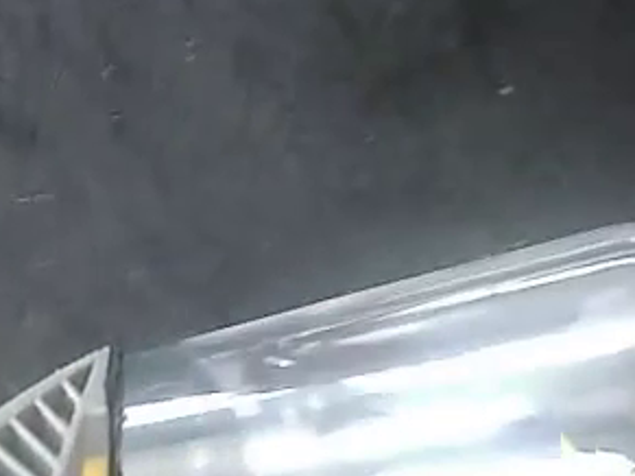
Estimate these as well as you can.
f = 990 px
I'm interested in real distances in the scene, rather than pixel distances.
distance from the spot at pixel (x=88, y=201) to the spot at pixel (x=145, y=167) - 0.016 m.
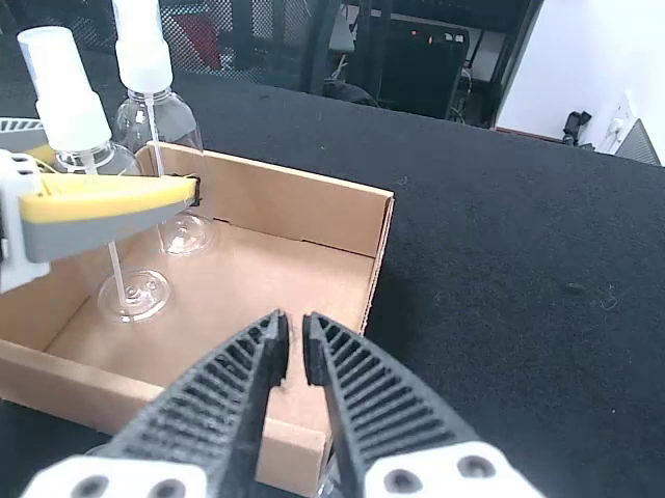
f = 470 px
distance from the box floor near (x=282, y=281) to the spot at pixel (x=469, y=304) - 0.109 m.
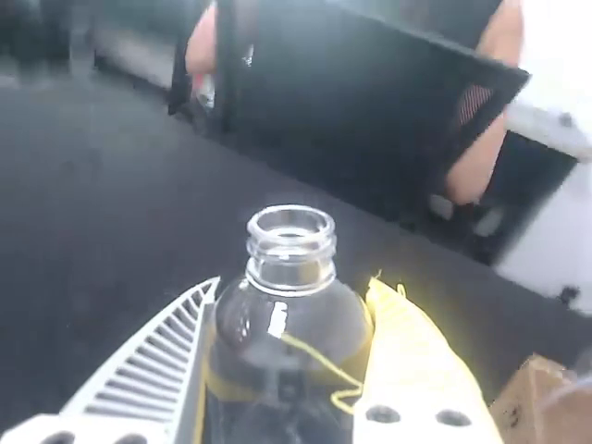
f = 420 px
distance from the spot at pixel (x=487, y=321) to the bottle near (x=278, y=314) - 0.308 m.
